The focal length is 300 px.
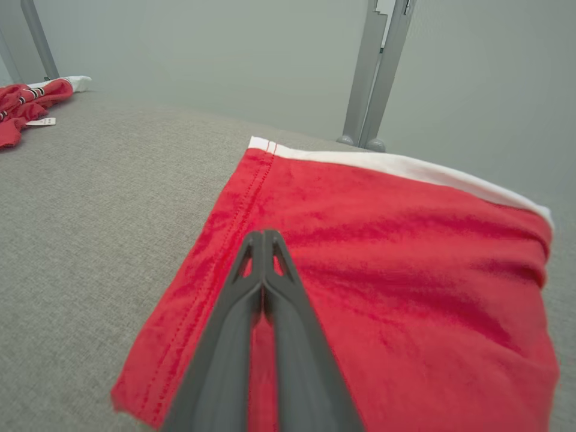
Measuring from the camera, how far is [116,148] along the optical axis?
0.288 m

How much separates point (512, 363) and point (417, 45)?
56.4cm

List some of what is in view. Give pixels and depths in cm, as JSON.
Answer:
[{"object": "red garment", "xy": [396, 252], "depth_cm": 13.2}]

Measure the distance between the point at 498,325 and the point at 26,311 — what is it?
0.750ft

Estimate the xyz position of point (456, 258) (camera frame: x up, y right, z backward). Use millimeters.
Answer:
(-17, 68, -128)

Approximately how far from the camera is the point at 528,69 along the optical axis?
49.5 centimetres

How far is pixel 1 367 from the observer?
128mm

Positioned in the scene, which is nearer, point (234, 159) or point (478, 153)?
point (234, 159)

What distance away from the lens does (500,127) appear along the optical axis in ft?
1.830

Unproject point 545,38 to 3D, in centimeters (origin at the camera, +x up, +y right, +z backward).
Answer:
(26.5, 38.3, -46.5)

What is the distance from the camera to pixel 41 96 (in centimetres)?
35.3

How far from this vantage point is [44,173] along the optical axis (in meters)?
0.247

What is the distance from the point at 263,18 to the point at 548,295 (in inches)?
24.65

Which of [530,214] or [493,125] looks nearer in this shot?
[530,214]

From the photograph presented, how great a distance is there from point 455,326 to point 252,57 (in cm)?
66.3

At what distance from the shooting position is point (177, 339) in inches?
4.32

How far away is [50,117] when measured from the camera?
0.347 metres

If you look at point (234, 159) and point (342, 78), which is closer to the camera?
point (234, 159)
